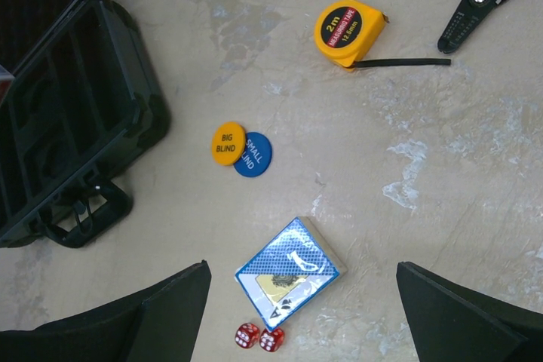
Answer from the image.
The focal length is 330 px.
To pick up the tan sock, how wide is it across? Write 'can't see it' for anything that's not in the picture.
can't see it

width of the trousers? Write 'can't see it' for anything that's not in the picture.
can't see it

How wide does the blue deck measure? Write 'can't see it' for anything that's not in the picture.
Best guess: 65 mm.

